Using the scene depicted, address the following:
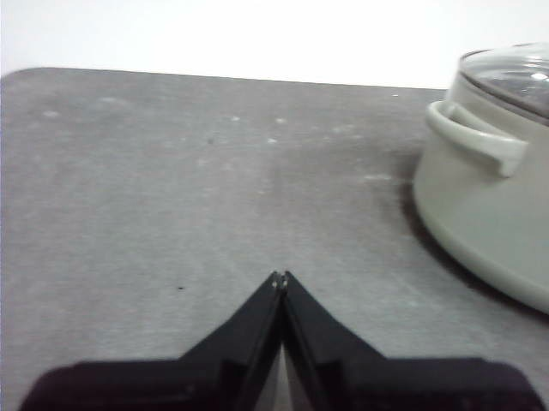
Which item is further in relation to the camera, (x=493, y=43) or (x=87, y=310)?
(x=493, y=43)

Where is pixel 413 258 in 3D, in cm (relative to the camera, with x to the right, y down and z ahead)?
(10.9, 4.3, 32.1)

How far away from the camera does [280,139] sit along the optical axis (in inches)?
19.52

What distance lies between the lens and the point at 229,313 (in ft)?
0.845

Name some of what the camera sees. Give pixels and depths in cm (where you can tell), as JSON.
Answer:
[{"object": "glass lid", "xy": [515, 77]}, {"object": "pot", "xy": [480, 215], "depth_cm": 26.8}]

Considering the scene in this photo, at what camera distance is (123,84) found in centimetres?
62.0

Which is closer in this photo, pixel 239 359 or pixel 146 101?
pixel 239 359

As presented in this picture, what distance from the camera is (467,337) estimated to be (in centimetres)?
25.9

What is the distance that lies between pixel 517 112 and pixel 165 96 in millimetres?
487

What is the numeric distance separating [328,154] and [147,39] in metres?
0.405

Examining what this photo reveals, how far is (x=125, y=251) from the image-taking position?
0.298 m

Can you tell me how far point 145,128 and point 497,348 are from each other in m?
0.432

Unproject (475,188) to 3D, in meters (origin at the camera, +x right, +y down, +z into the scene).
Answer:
(0.132, -0.012, 0.266)

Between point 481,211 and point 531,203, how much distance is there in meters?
0.033

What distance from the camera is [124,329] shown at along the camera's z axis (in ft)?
0.790

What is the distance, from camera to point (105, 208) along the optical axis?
34.1 cm

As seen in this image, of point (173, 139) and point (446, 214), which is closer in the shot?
point (446, 214)

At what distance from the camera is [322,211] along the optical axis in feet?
1.206
